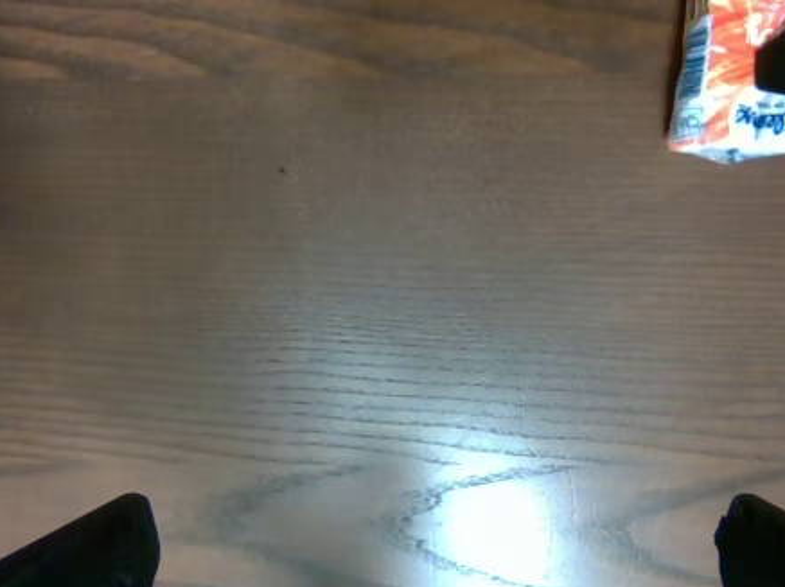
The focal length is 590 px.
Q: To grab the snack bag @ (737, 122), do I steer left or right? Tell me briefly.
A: That's right.
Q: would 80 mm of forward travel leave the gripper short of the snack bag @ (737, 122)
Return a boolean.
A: True
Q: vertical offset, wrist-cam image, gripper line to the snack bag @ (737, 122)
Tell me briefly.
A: Offset is 43 mm up.
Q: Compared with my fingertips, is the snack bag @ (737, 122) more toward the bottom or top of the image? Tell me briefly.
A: The snack bag @ (737, 122) is closer to the top edge than the fingertips.
